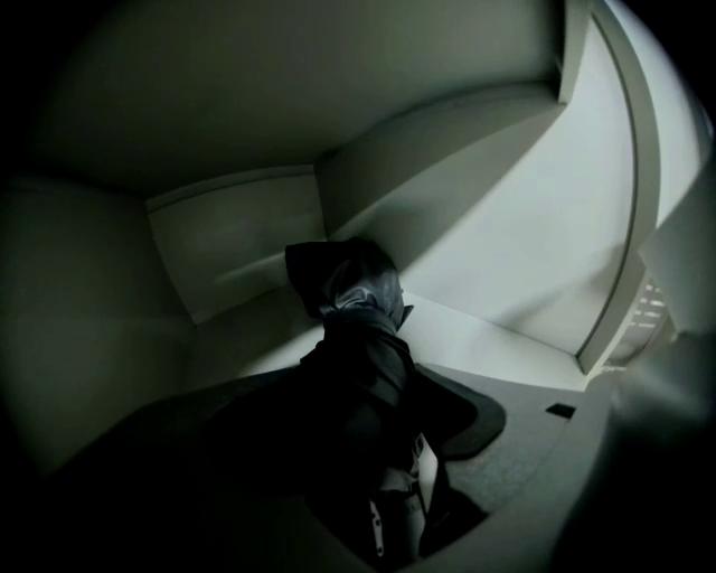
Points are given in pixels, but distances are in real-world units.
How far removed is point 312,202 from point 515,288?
328 mm

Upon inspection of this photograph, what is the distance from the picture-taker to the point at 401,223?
0.192 meters

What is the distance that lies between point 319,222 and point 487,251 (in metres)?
0.282

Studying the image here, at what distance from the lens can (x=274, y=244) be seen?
0.900ft

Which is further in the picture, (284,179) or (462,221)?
(284,179)

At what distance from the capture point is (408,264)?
0.209 m

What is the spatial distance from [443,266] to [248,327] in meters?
0.259

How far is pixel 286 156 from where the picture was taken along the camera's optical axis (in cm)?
20.2

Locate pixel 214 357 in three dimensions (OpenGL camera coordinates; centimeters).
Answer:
(-17.7, -8.8, -16.0)

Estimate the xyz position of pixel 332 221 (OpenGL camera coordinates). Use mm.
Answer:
(-48, 120, -298)

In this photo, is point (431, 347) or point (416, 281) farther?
point (416, 281)

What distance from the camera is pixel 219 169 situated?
0.537ft

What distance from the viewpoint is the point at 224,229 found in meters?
0.216

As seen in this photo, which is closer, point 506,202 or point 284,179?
point 506,202

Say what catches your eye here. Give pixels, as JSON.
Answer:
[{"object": "umbrella", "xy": [351, 320]}]

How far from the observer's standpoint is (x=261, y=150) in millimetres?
158

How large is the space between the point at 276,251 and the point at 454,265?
276 millimetres

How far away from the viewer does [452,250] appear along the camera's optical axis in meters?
0.157
